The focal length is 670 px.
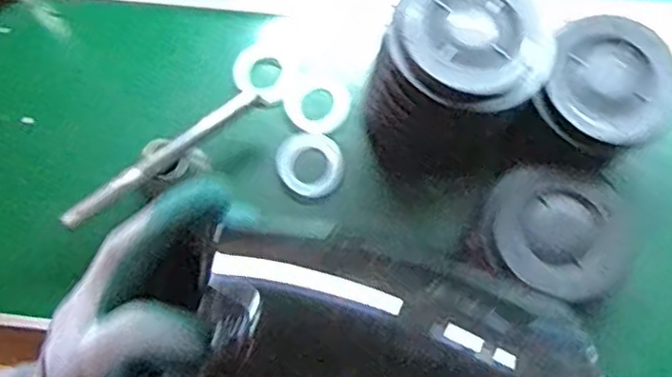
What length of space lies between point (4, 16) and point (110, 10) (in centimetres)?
10.6

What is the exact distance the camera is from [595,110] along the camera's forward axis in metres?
0.55

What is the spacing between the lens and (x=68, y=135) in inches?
29.61

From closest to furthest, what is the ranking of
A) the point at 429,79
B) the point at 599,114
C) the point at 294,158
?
the point at 429,79
the point at 599,114
the point at 294,158

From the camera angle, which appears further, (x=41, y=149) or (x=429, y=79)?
(x=41, y=149)

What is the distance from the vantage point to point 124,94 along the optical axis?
2.458ft

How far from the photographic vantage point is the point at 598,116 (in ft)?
1.80

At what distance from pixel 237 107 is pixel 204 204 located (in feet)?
1.06

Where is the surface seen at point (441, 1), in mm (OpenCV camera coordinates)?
(79, -141, 501)

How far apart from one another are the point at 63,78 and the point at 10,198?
0.16m

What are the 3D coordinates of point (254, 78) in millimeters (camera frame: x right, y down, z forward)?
(-81, -108, 651)

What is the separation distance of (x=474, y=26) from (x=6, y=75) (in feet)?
1.64

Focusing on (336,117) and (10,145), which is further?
(10,145)

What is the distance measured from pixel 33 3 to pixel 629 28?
57.7 cm

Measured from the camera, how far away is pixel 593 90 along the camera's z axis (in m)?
0.55

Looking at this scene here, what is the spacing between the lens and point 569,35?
554 mm

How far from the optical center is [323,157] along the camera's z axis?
637 mm

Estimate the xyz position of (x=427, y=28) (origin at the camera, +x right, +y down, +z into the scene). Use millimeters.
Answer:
(68, -119, 495)

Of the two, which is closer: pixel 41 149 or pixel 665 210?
pixel 665 210

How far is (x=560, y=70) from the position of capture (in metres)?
0.55

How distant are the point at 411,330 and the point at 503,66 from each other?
0.26 m

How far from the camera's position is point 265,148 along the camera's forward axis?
63.9cm

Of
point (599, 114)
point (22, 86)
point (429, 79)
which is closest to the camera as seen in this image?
point (429, 79)
